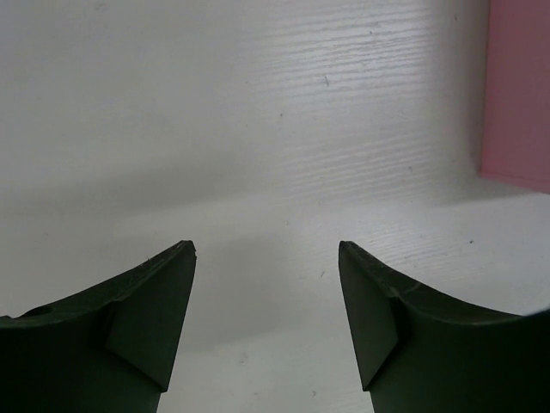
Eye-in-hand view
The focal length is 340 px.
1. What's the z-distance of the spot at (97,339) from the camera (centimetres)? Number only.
7.1
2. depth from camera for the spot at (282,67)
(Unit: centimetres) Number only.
20.0
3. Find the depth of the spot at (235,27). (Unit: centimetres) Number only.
19.2
